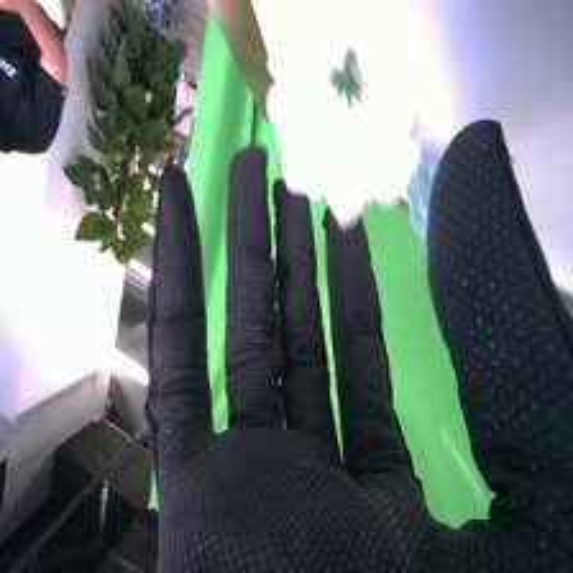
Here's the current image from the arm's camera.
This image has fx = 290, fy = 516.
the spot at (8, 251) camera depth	2.0 metres.
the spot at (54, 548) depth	2.1 metres.
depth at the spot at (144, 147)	2.4 metres.
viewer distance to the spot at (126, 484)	2.4 metres.
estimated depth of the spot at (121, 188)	2.4 metres.
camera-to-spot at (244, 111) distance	1.2 metres.
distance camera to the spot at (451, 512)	1.2 metres.
